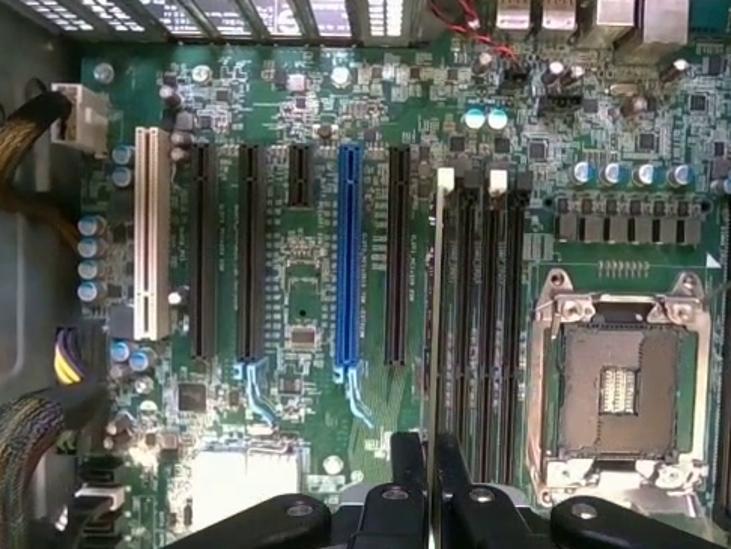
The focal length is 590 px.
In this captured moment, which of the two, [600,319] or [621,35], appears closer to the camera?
[621,35]

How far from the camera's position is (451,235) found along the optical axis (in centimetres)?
24.6

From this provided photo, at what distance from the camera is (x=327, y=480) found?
0.26m

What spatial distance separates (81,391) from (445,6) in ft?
0.64

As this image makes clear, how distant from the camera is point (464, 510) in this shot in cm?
10.5

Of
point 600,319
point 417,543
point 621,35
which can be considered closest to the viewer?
point 417,543

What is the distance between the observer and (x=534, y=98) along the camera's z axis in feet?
0.80

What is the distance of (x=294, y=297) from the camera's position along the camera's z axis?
0.833 ft

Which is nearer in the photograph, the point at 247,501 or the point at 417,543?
the point at 417,543

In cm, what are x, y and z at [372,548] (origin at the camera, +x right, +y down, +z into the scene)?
(0.1, 4.1, 8.9)

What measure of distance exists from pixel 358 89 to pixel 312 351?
112mm

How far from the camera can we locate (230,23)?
0.755ft

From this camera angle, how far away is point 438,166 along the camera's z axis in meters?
0.25

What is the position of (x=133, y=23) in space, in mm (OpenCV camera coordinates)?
(-90, -97, 230)

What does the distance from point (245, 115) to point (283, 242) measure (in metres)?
0.06

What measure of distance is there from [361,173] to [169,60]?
9.4 cm

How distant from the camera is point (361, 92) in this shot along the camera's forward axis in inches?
9.78

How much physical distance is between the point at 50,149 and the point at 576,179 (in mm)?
215

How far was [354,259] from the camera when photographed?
0.24 meters

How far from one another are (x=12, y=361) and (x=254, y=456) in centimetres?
10.1

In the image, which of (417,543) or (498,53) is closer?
(417,543)

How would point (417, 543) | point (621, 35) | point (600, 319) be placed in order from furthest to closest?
1. point (600, 319)
2. point (621, 35)
3. point (417, 543)

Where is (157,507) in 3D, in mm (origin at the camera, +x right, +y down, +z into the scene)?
(-91, 102, 260)
